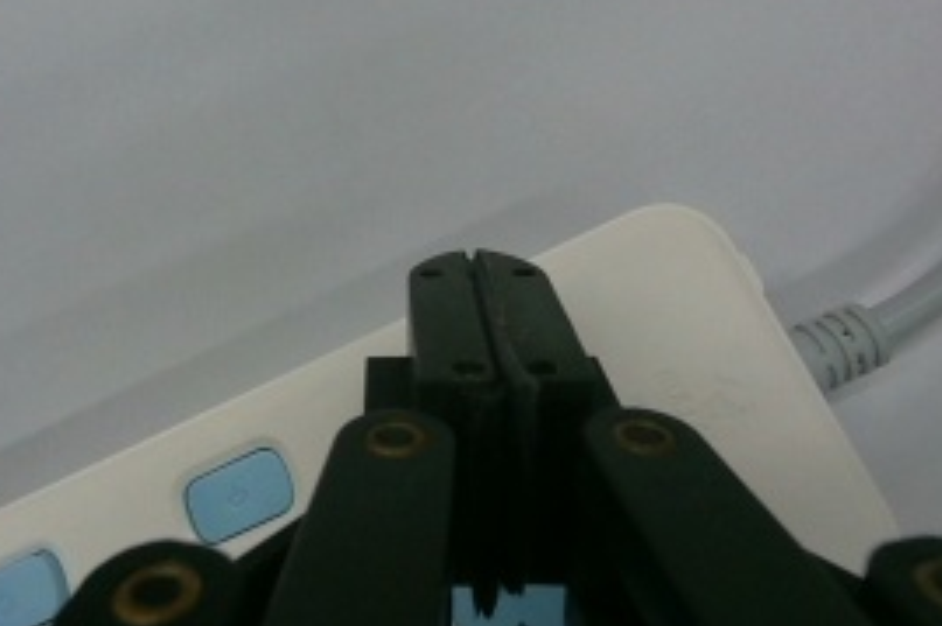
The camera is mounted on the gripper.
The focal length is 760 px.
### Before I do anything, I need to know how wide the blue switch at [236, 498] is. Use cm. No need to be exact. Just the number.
1

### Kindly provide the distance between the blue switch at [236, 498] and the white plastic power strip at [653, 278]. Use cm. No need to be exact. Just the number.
8

